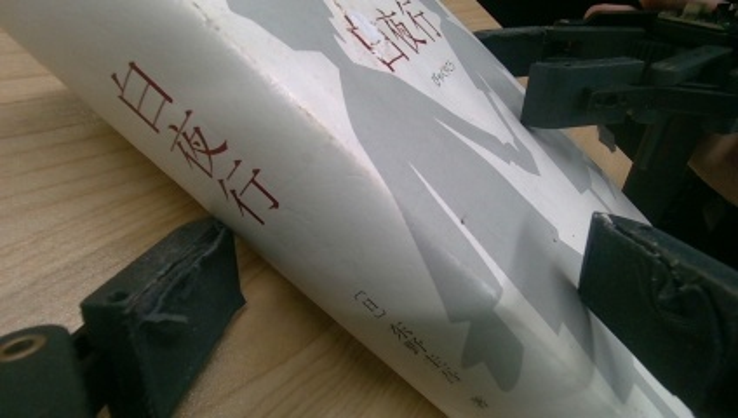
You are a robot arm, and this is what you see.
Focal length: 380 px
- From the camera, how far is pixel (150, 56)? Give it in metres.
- 0.063 metres
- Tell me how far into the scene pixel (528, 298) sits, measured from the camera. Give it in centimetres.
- 7.7 centimetres
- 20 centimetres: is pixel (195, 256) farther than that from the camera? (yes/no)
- No
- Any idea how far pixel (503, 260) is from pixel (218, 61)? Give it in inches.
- 2.6 inches
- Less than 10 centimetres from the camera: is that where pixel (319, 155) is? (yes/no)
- Yes
